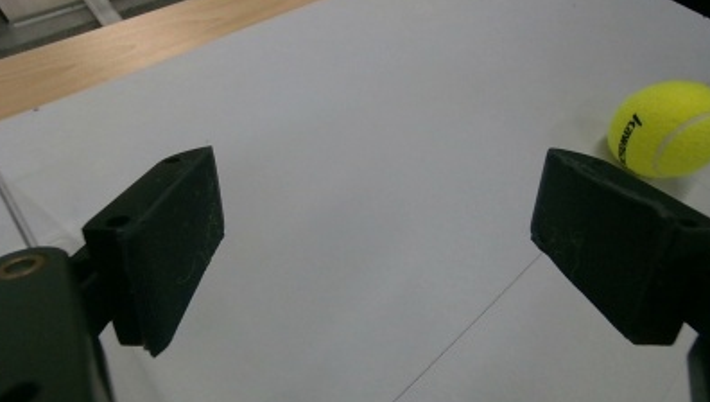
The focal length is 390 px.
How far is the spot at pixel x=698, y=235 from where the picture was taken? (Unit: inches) 2.5
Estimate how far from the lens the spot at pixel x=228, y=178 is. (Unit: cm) 25.6
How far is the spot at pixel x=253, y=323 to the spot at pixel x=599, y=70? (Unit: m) 0.371
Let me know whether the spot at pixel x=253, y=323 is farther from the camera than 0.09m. yep
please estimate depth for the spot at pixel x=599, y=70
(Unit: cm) 36.0
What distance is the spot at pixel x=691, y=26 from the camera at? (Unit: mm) 421
